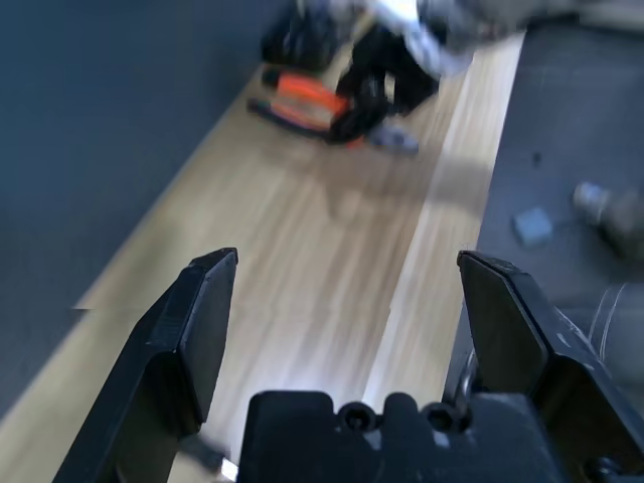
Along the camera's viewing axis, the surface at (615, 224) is 100.1 centimetres out.
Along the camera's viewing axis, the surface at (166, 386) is 8.2 centimetres out.
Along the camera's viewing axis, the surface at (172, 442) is 8.5 centimetres out.
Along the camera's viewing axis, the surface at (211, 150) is 42.0 centimetres out.
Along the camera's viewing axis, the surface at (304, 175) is 39.7 centimetres out.
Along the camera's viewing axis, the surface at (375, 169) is 39.9 centimetres out.
